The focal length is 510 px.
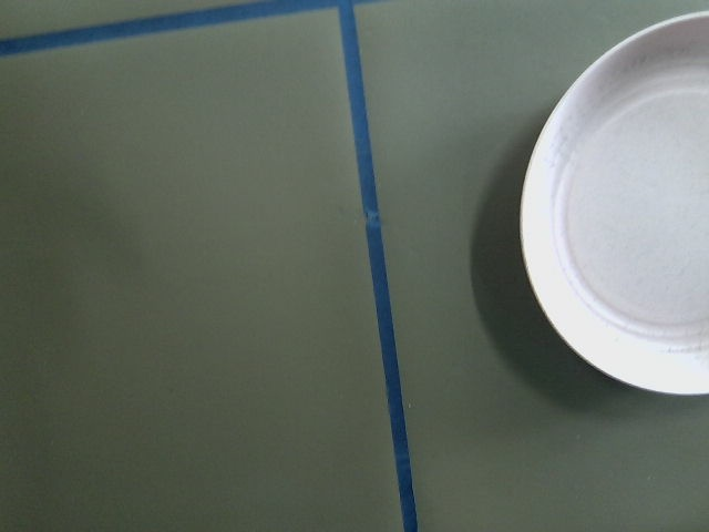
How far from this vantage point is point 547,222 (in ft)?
1.120

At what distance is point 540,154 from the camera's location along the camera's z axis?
33.0cm

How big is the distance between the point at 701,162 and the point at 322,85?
25.6 centimetres

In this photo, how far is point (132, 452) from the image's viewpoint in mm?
368

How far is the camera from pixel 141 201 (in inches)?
13.83

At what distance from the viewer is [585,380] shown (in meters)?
0.362

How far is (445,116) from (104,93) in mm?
229

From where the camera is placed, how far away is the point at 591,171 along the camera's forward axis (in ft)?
1.115

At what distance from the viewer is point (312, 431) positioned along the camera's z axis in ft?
1.202

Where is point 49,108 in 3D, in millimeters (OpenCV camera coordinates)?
(-205, -108, 345)

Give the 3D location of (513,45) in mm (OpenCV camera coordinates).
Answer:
(105, -147, 341)

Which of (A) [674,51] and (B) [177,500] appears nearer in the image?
(A) [674,51]

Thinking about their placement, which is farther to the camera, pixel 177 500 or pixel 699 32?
pixel 177 500

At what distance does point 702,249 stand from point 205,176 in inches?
13.31

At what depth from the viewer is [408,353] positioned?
1.185 ft

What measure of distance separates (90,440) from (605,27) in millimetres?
455

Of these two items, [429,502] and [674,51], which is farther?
[429,502]

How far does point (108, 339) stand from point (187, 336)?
0.056 m

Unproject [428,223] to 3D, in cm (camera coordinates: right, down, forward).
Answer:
(5.0, -3.1, 35.2)

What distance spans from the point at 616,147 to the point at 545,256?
0.085 m

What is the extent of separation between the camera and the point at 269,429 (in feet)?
1.203
